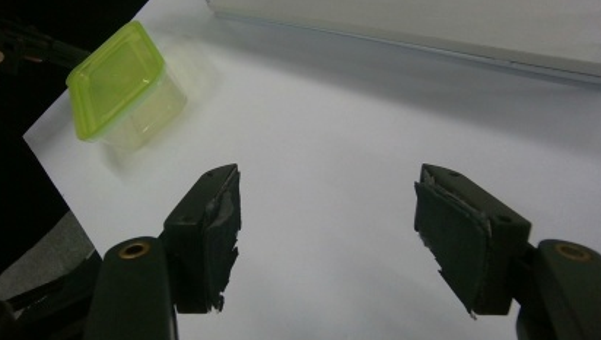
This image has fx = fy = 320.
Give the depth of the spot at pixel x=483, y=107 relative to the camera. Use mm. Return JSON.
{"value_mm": 200}

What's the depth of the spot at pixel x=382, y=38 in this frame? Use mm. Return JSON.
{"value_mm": 256}

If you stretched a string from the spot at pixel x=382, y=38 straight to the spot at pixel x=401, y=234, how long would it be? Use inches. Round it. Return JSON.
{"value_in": 6}

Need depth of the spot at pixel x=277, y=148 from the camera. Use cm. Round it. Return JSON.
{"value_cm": 26}

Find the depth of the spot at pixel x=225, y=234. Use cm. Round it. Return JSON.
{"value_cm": 8}

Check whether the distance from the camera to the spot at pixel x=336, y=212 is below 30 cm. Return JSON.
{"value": true}

